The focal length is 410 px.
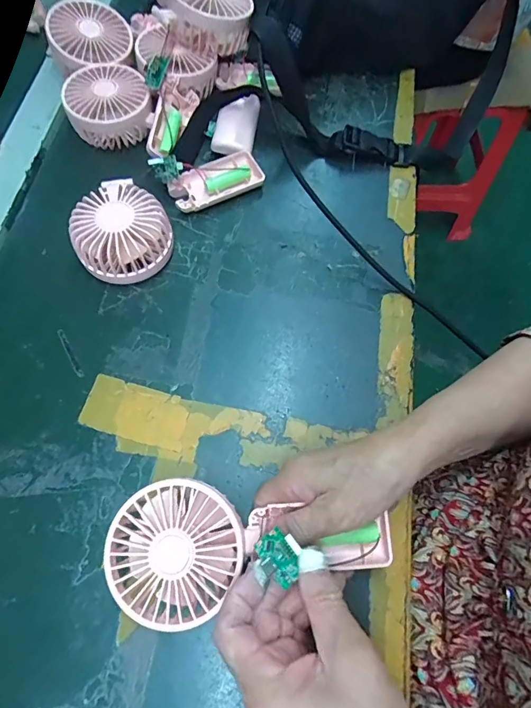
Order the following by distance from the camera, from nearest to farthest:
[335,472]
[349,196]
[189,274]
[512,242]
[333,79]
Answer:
1. [335,472]
2. [189,274]
3. [349,196]
4. [333,79]
5. [512,242]

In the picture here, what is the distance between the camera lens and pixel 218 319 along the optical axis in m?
0.37

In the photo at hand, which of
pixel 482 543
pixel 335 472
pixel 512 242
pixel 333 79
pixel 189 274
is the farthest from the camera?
pixel 512 242

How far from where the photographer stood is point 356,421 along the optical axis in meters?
0.34

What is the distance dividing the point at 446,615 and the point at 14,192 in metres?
0.53

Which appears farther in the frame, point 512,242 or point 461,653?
point 512,242

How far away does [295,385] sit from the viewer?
35.1cm

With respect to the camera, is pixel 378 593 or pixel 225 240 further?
pixel 225 240

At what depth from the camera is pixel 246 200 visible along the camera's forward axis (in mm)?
430

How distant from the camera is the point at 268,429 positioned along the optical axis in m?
0.34

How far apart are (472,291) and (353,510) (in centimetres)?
160.3

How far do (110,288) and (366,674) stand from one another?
0.34 m

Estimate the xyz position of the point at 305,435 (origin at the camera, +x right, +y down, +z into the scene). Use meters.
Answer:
(0.032, 0.066, 0.334)

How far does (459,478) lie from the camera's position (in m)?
0.34

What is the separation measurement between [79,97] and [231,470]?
39.8 centimetres

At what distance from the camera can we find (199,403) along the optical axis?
342 mm

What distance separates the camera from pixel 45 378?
0.35m

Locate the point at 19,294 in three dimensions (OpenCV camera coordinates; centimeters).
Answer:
(-22.6, -5.5, 37.9)

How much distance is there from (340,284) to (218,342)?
12.9 cm

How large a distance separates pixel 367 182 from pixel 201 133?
190mm

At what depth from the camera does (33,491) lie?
312mm

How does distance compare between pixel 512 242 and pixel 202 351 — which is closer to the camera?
pixel 202 351

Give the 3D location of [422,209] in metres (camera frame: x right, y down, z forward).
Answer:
(0.484, -0.447, 1.270)
